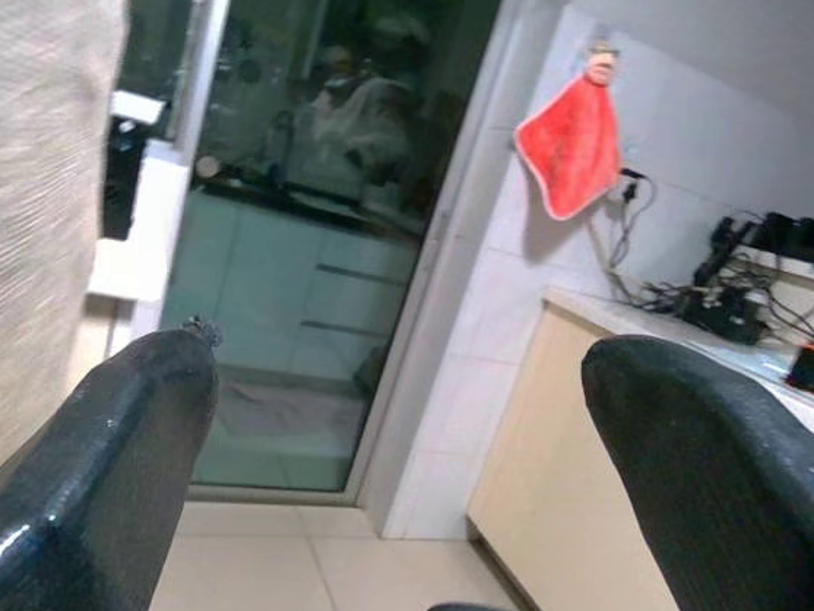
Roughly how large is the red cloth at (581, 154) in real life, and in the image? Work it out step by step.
Physical size ≈ 20.1 cm
Edge pixels: (545, 108), (608, 188)
Apparent size = √((608 − 545)² + (188 − 108)²) = 102 px
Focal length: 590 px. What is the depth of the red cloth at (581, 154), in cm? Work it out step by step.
Distance = focal length × physical size / apparent size = 590 × 20.1 / 102 = 116.3 cm
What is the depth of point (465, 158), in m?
1.226
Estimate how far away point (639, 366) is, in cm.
8.6
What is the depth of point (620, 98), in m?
1.153
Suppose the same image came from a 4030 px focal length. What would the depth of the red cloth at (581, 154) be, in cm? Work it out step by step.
Distance = focal length × physical size / apparent size = 4030 × 20.1 / 102 = 794.1 cm
